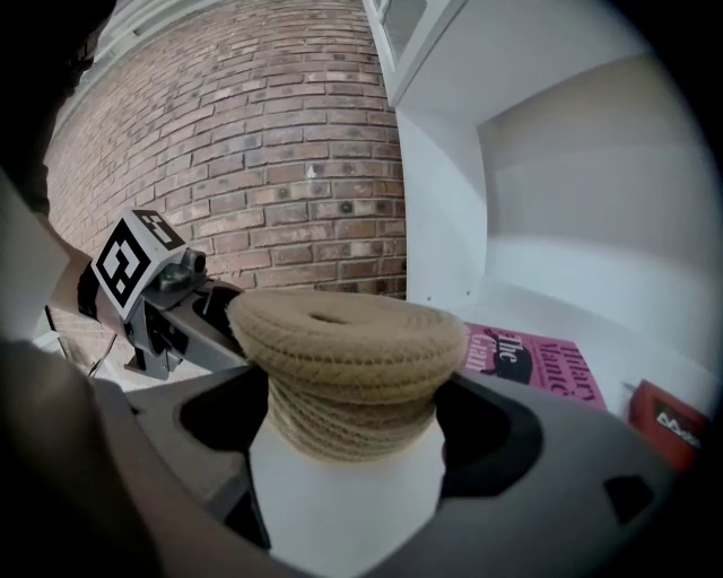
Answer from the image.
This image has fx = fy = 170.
farther from viewpoint the spot at pixel column 348, row 411 vs the spot at pixel column 292, row 193: The spot at pixel column 292, row 193.
larger camera distance the spot at pixel column 279, row 285 or the spot at pixel column 434, row 143: The spot at pixel column 279, row 285.
sensor-to-spot at pixel column 349, row 164 distance: 413 mm.
the spot at pixel column 292, row 193 / the spot at pixel column 225, row 171 distance: 218 mm.
farther item, the spot at pixel column 225, row 171 vs the spot at pixel column 359, row 366: The spot at pixel column 225, row 171.
straight-line distance the spot at pixel column 279, row 285 to the spot at pixel column 434, row 143: 541 mm.
